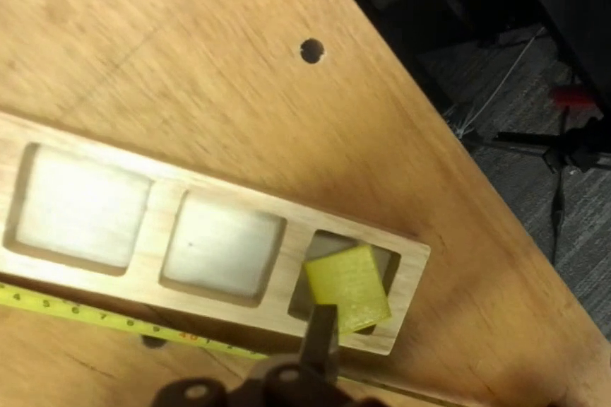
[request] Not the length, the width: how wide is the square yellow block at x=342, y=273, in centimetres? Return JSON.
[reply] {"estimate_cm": 2.8}
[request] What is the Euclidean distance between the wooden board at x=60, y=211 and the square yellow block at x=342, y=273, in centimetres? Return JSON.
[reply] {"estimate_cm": 10.4}
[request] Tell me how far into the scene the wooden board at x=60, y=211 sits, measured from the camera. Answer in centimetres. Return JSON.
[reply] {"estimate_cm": 18.5}
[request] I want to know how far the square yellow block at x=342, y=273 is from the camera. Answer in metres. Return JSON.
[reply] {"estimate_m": 0.205}
